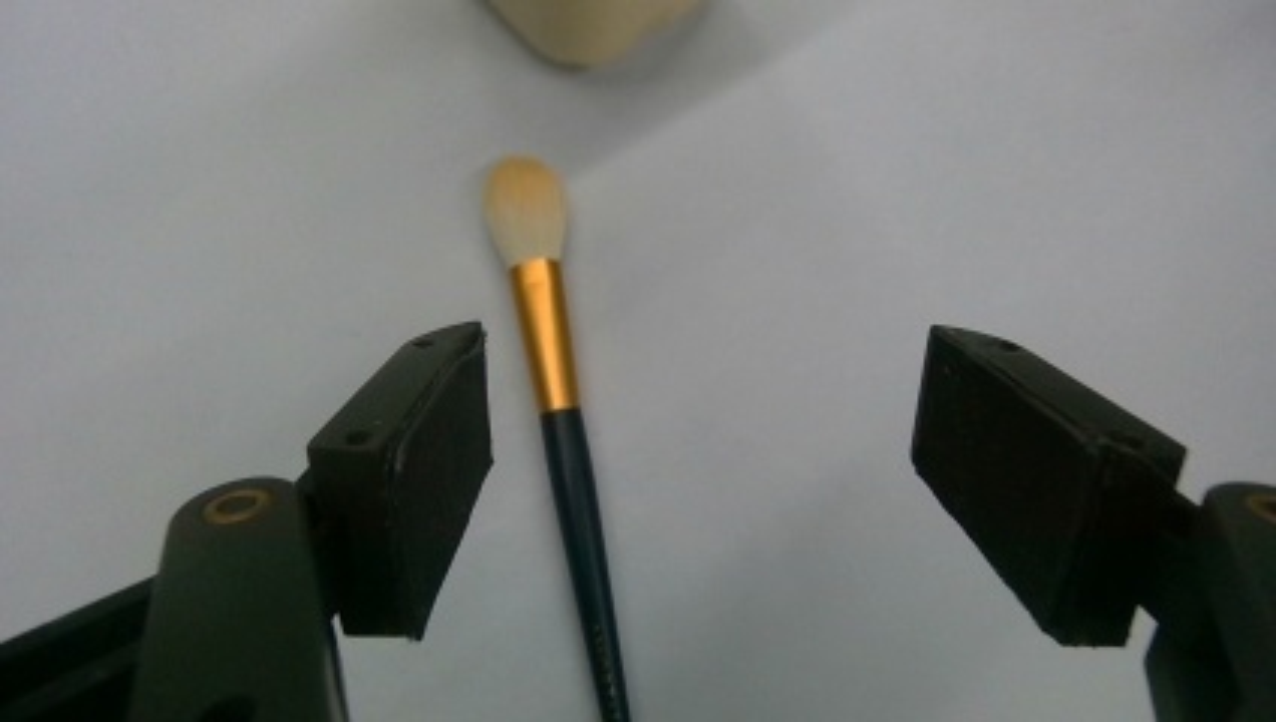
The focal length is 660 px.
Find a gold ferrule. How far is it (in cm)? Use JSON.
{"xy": [537, 278], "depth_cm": 20.1}
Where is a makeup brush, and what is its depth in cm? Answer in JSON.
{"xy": [525, 203], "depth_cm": 20.3}
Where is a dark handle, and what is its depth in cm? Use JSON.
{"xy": [561, 422], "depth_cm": 19.3}
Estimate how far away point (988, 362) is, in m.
0.09
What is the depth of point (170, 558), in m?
0.06
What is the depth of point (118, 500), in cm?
18.2
